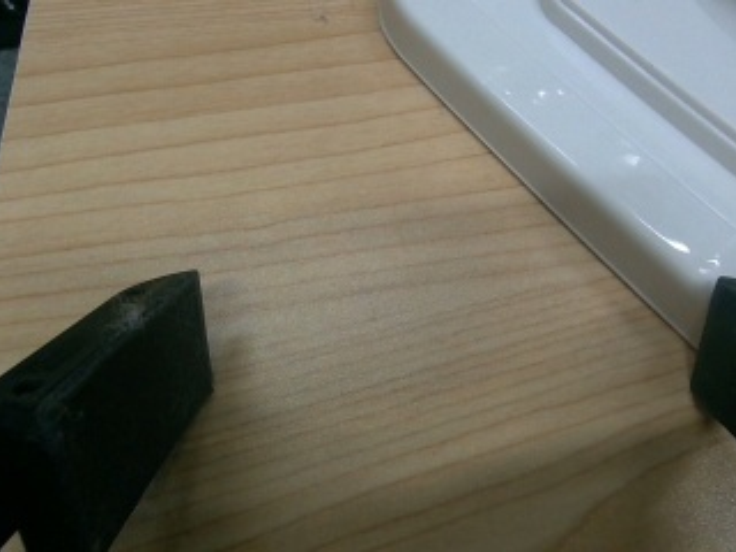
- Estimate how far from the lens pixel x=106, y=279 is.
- ~0.113 m
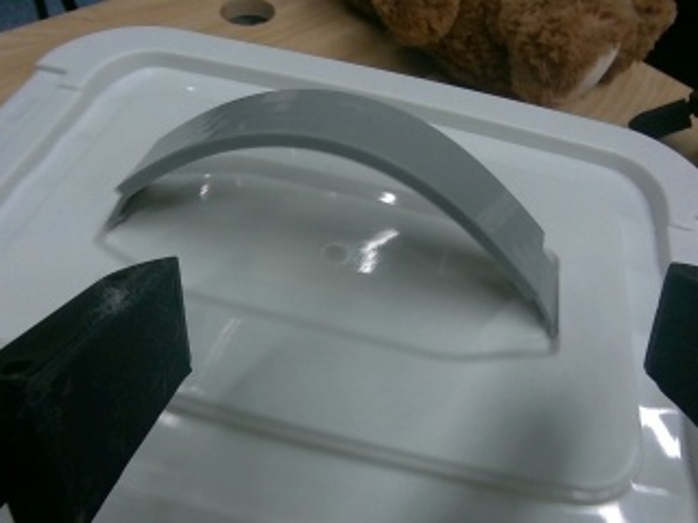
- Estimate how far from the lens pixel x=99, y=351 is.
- ~0.065 m
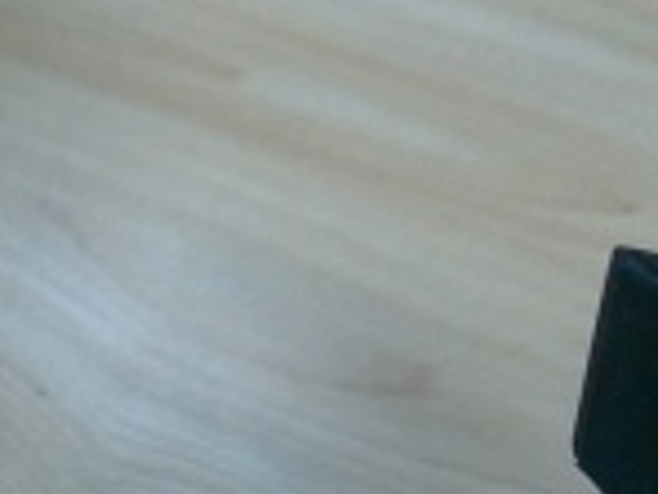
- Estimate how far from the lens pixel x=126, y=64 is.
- ~0.253 m
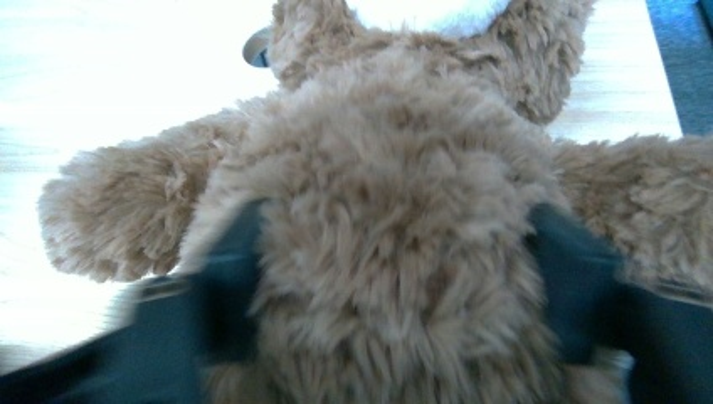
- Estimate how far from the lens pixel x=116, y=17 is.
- ~0.337 m
